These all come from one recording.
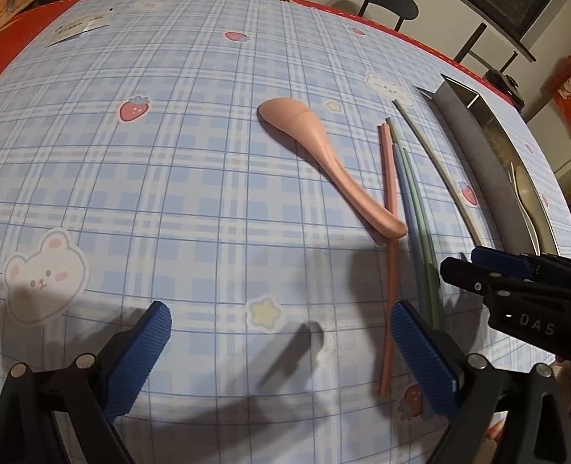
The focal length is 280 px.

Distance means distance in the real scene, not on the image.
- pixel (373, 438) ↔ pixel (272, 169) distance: 0.19 m
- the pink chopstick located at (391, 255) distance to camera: 0.18 m
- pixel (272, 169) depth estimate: 0.19 m
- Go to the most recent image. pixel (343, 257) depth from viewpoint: 0.17 m
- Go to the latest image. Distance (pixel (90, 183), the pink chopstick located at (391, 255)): 0.21 m
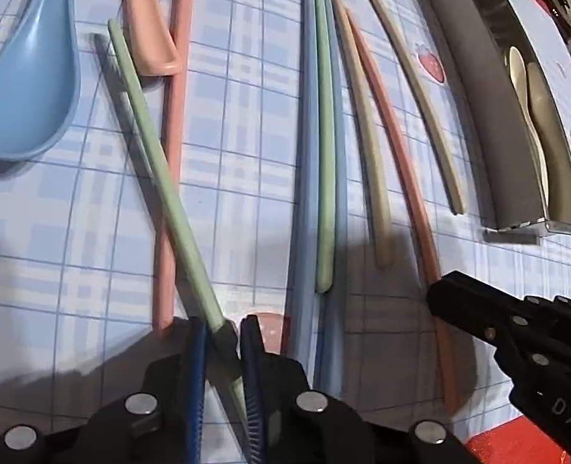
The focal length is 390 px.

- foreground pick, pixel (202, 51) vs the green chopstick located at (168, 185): the green chopstick located at (168, 185)
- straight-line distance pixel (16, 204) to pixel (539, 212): 0.26 m
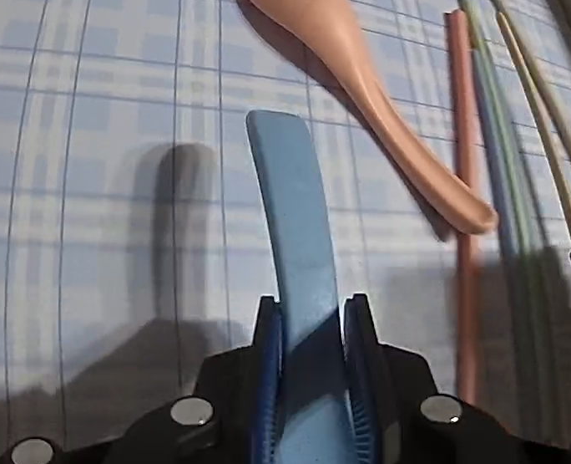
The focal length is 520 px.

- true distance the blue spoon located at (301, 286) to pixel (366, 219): 0.08 m
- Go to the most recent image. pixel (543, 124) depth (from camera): 0.25 m
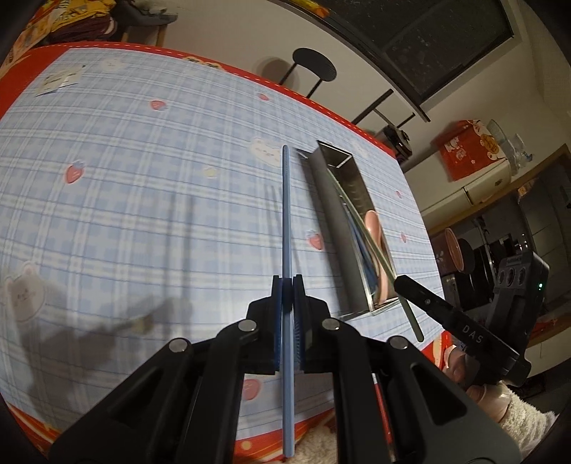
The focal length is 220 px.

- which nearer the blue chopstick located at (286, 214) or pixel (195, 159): the blue chopstick located at (286, 214)
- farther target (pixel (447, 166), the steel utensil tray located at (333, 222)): pixel (447, 166)
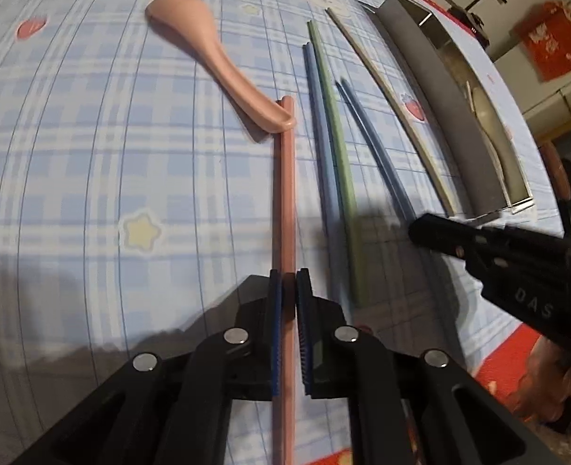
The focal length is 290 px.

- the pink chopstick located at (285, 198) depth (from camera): 0.15 m
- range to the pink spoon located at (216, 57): 0.15 m
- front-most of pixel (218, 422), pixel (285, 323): pixel (218, 422)
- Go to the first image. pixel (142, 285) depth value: 0.13 m
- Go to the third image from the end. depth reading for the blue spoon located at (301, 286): 0.12 m
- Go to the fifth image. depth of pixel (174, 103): 0.14 m
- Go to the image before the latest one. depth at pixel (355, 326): 0.28 m
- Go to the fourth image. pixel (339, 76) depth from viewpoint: 1.10 m
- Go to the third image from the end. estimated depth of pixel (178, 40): 0.18 m
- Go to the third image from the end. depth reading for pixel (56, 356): 0.13 m
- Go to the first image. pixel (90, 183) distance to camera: 0.15 m
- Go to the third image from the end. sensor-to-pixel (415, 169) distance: 0.20 m
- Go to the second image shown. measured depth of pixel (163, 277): 0.12 m
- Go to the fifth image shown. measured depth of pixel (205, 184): 0.13 m
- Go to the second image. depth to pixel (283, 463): 0.06 m
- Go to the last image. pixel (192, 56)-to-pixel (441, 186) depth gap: 0.06 m
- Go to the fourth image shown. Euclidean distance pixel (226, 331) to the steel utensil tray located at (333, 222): 0.27 m
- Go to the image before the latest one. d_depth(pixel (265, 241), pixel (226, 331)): 0.19 m
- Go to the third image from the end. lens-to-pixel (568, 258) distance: 0.23 m
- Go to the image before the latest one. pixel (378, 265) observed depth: 0.31 m
